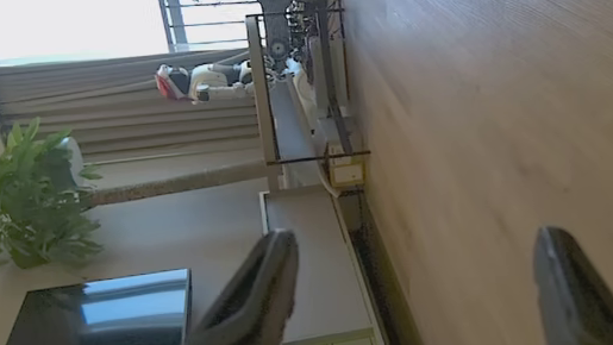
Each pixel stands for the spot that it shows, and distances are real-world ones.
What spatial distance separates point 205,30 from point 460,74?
304.3cm

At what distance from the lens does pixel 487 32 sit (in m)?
1.095

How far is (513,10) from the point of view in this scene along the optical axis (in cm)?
95.4

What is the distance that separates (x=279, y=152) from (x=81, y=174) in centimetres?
181.8

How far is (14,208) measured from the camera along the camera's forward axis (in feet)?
11.939

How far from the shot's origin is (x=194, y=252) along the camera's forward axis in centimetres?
327.8

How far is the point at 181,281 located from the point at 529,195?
2386 millimetres

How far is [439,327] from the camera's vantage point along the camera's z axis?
183.6cm

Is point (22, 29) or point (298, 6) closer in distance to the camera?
point (298, 6)

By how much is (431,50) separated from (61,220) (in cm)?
282.2

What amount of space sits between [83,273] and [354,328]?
1.884 m

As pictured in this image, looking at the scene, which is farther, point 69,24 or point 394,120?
point 69,24

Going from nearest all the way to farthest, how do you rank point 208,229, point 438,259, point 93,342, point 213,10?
point 438,259
point 93,342
point 208,229
point 213,10

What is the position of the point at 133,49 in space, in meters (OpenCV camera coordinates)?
(-1.126, -0.822, 4.136)

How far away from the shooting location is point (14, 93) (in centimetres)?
413.2

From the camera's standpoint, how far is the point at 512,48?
38.89 inches

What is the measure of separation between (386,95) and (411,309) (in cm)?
82.6

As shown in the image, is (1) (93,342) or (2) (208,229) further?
(2) (208,229)

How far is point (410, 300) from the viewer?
221.9cm

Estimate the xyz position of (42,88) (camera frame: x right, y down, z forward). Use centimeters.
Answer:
(-166.3, -54.1, 407.7)

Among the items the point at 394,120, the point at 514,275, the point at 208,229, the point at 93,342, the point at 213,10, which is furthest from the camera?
the point at 213,10

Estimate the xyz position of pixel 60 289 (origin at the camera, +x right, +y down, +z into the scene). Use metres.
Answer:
(-1.225, 0.592, 3.252)

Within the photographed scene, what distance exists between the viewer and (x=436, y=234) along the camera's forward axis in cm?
170.6
